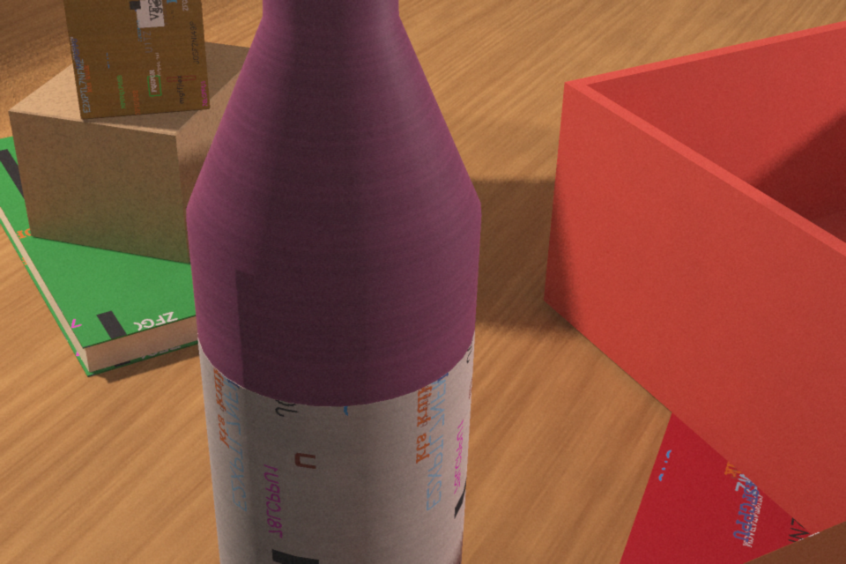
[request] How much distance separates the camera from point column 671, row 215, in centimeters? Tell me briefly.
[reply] Depth: 49.1 centimeters.
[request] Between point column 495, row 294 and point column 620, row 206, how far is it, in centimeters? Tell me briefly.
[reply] Roughly 10.8 centimeters in a straight line.
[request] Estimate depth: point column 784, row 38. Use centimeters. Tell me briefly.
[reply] About 58.7 centimeters from the camera.
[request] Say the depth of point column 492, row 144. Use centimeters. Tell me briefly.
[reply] Somewhere near 75.5 centimeters.
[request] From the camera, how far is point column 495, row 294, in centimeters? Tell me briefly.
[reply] Somewhere near 60.7 centimeters.
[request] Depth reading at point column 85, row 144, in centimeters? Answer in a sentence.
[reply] It's about 57.0 centimeters away.
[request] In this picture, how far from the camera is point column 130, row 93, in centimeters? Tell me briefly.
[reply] Roughly 56.2 centimeters from the viewpoint.
